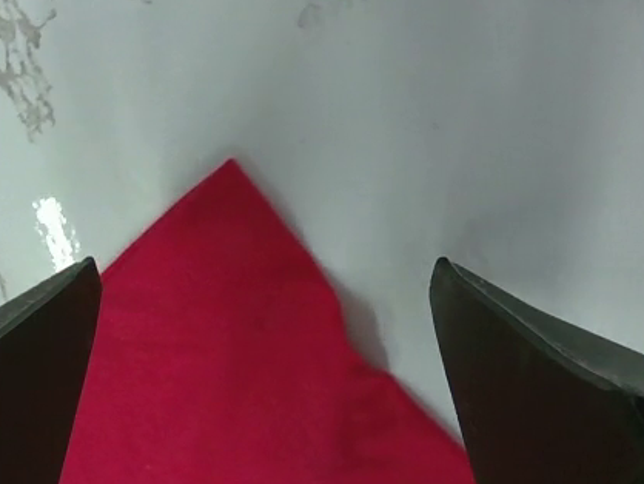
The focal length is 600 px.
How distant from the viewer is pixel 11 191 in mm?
180

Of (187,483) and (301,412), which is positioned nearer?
(301,412)

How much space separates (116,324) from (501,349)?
122 millimetres

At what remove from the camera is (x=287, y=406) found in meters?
0.18

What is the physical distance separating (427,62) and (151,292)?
102 mm

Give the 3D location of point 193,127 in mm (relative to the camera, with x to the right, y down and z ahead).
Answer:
(-35, -31, 161)

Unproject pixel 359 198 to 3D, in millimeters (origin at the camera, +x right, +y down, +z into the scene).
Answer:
(10, -12, 159)

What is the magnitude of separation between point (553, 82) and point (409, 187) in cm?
4.2

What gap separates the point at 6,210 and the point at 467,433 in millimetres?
148

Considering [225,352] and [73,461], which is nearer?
[225,352]

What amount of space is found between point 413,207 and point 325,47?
0.05 m

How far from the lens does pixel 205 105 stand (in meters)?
0.16

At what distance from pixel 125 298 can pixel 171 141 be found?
52 millimetres

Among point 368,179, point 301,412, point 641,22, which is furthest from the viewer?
point 301,412

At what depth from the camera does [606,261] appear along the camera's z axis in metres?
0.15

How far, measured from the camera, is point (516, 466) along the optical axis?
0.347 ft

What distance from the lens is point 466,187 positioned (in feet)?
0.50

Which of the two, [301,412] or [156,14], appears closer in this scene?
[156,14]

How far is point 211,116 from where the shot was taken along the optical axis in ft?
0.52

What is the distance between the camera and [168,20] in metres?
0.15

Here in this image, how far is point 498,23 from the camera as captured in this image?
0.454ft

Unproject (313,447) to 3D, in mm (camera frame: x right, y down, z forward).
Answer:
(-3, 60, 183)

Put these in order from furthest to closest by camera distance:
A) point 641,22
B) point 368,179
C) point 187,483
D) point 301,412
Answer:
point 187,483 → point 301,412 → point 368,179 → point 641,22
